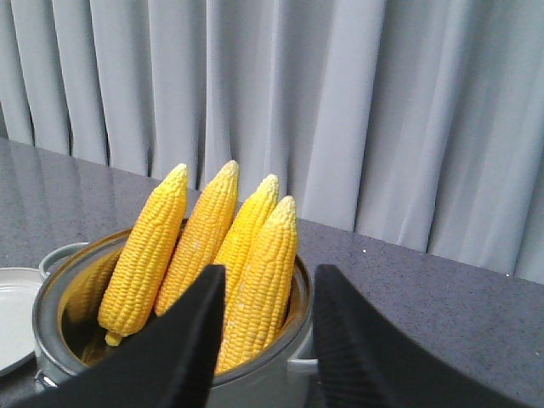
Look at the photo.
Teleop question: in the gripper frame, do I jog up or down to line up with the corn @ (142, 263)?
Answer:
Down.
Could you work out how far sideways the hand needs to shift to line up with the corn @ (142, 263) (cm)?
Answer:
Left by 12.4 cm.
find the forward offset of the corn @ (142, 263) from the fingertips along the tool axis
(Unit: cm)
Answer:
26.1 cm.
